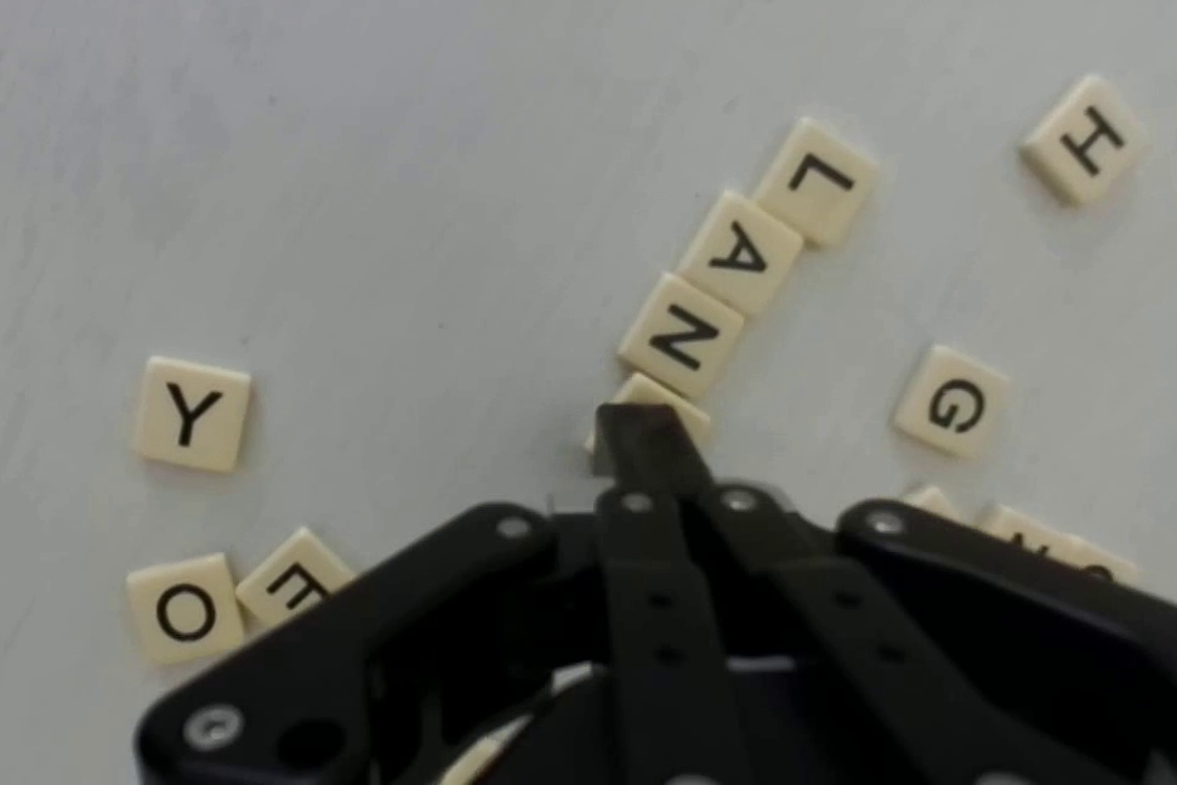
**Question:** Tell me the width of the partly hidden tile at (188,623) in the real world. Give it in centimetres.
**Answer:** 1.9 cm

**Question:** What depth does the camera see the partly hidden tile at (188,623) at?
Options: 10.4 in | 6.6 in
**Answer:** 6.6 in

